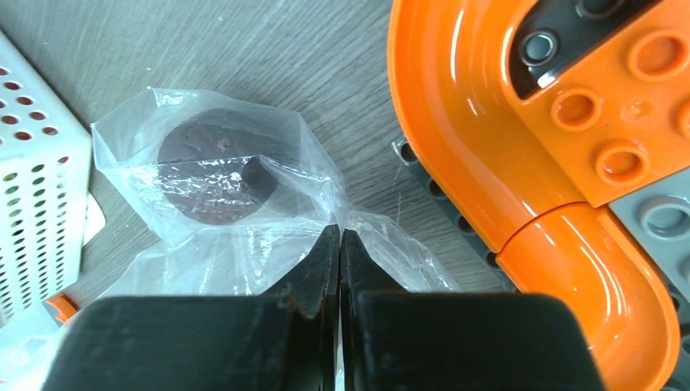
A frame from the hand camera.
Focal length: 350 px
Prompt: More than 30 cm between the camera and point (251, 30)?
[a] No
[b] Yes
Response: [a] No

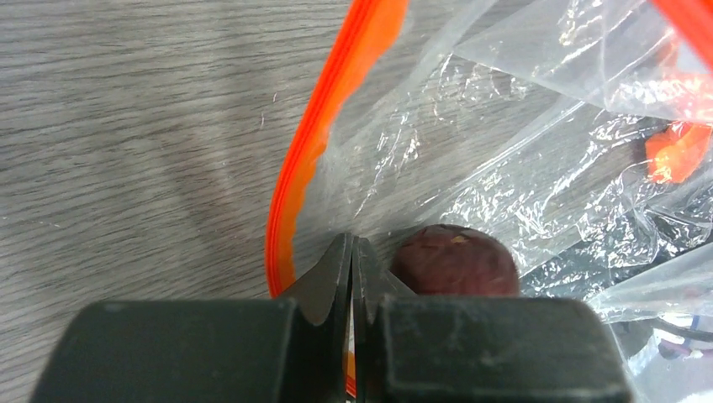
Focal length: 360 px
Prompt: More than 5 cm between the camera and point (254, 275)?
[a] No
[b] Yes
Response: [b] Yes

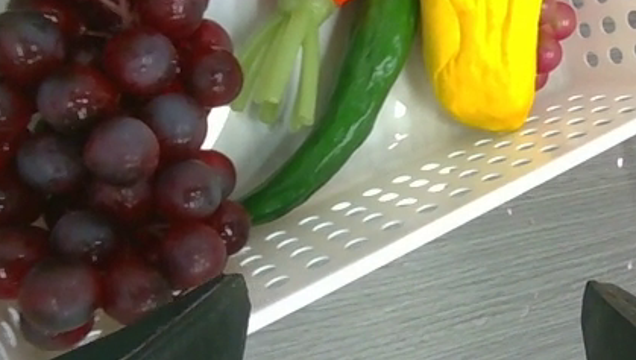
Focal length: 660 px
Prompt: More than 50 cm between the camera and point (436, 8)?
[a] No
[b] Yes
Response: [a] No

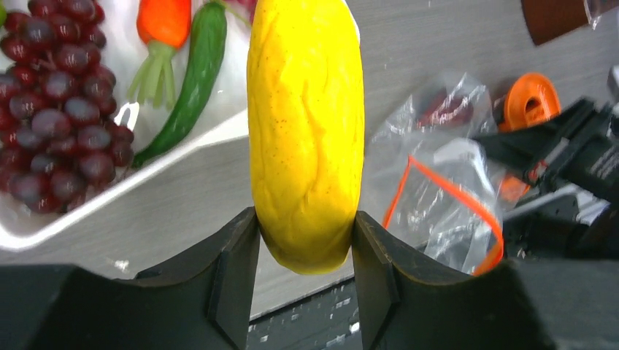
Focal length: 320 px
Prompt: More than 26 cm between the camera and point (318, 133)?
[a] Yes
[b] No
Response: [b] No

